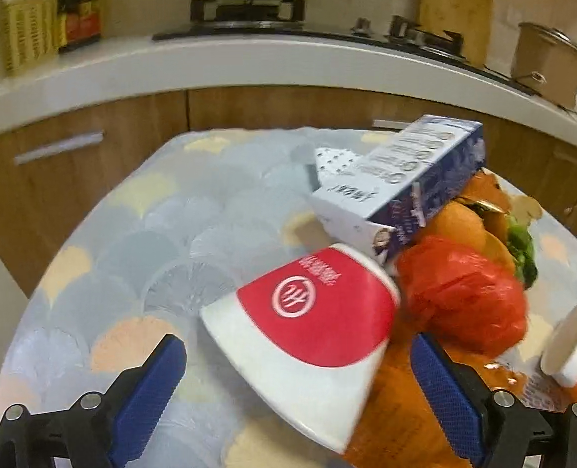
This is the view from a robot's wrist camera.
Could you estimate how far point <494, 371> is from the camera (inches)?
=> 4.2
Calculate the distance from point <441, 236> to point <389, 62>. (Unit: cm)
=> 24.5
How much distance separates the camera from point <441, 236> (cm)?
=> 18.8
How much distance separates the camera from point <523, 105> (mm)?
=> 376
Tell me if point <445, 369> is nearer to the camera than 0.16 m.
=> yes
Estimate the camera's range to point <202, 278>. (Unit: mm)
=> 180
